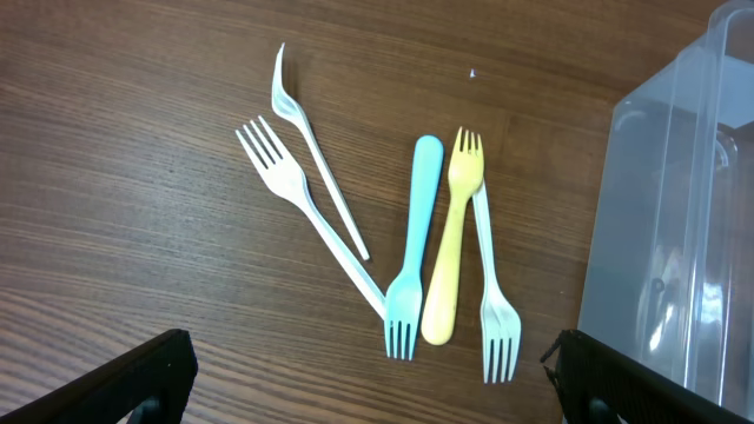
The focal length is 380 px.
**If a vertical line through the gripper splits the frame and I delete the piece lacking the white fork near <501, 322>, is it the left or right piece that gets deleted?
Options: right | left**
left

**If a hook dragged the white fork near <501, 322> horizontally until it lined up with the picture's centre, would it move left or right?
Options: left | right**
left

